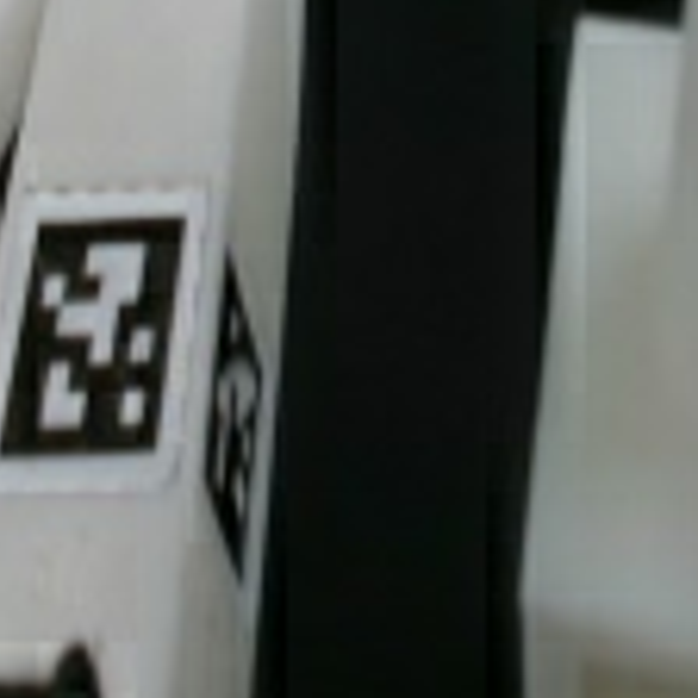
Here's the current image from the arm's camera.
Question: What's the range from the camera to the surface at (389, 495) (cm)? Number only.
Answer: 14.8

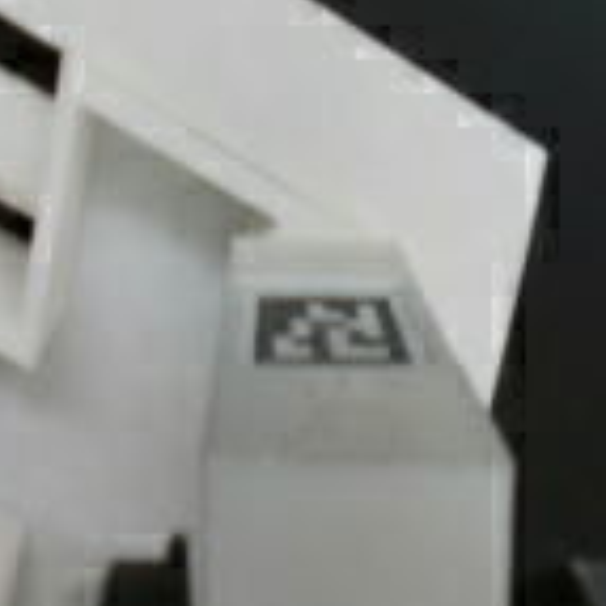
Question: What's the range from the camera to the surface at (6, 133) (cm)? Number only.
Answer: 13.4

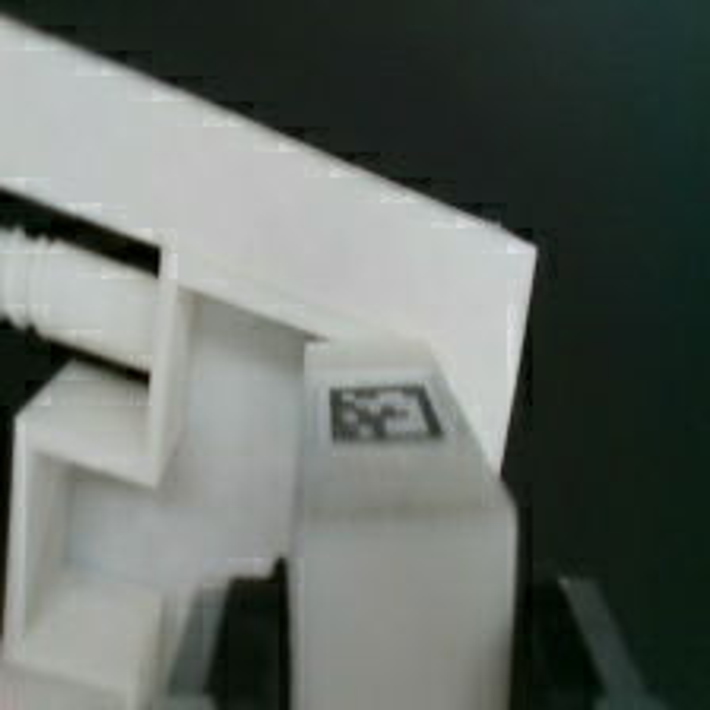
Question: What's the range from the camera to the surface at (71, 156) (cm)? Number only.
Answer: 11.9

